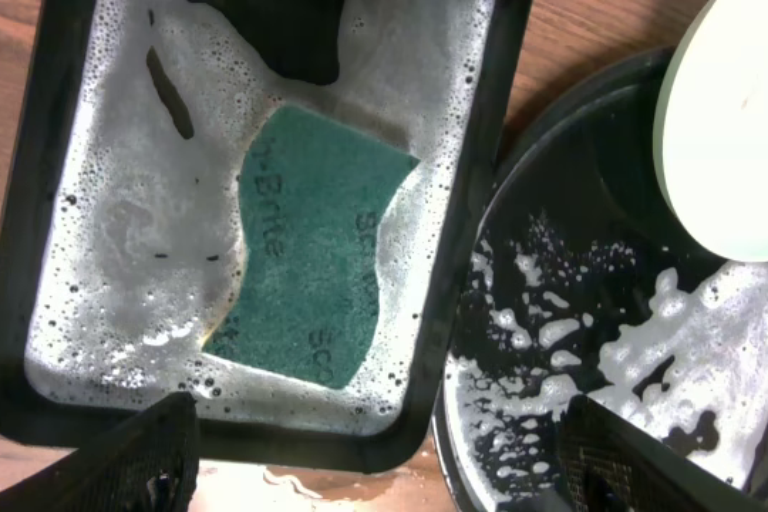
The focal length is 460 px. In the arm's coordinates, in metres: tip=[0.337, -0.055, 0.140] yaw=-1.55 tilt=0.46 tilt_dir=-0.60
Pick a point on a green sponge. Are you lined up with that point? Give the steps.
Green sponge: pixel (313, 256)
Spot straight below the gripper: (304, 310)
Offset right in the image: about 0.003 m
Offset up in the image: about 0.024 m
Image right, in the arm's axes = (cos(yaw), sin(yaw)) = (cos(-1.55), sin(-1.55)) = (0.021, -1.000)
Image up, in the arm's axes = (-sin(yaw), cos(yaw)) = (1.000, 0.021)
Move = offset right * image right + offset up * image up = 0.003 * (0.021, -1.000) + 0.024 * (1.000, 0.021) = (0.024, -0.002) m
Target = tip + move = (0.337, -0.055) + (0.024, -0.002) = (0.361, -0.057) m
Distance to move = sqrt(0.024^2 + (-0.002)^2) = 0.024 m
Lined up (within 0.02 m)? 0.024 >= 0.02, so no
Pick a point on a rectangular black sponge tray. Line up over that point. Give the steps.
Rectangular black sponge tray: pixel (22, 270)
Spot straight below the gripper: (304, 310)
Offset right in the image: about -0.116 m
Offset up in the image: about 0.018 m
Image right, in the arm's axes = (cos(yaw), sin(yaw)) = (cos(-1.55), sin(-1.55)) = (0.021, -1.000)
Image up, in the arm's axes = (-sin(yaw), cos(yaw)) = (1.000, 0.021)
Move = offset right * image right + offset up * image up = -0.116 * (0.021, -1.000) + 0.018 * (1.000, 0.021) = (0.016, 0.116) m
Target = tip + move = (0.337, -0.055) + (0.016, 0.116) = (0.353, 0.061) m
Distance to move = sqrt(0.016^2 + 0.116^2) = 0.117 m
Lined up already (within 0.02 m)? 0.117 >= 0.02, so no
